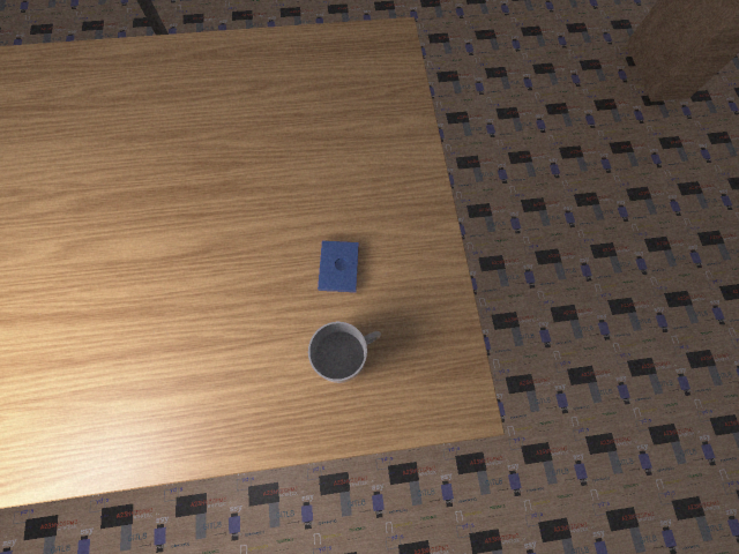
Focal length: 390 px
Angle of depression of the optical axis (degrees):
72 deg
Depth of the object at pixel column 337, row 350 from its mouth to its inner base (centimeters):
7.7 cm
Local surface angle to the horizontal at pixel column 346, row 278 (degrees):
0 deg
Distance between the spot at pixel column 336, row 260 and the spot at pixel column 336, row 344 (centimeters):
15.8 cm
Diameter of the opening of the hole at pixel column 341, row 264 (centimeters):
2.5 cm
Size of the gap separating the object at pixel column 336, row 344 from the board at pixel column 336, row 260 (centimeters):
7.3 cm
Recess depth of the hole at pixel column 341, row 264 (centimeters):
0.6 cm
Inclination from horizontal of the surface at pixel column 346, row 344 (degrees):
0 deg
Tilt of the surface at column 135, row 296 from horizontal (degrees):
0 deg
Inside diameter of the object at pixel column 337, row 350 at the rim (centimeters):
8.8 cm
